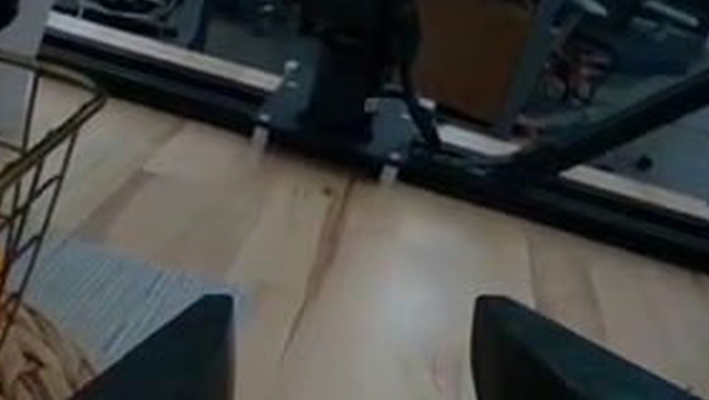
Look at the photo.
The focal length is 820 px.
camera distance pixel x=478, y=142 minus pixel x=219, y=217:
9.2 inches
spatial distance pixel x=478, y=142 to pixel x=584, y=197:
4.5 inches
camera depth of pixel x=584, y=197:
27.5 inches
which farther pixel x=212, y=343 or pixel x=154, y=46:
Pixel x=154, y=46
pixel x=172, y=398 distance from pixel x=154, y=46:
29.1 inches
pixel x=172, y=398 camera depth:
2.9 inches
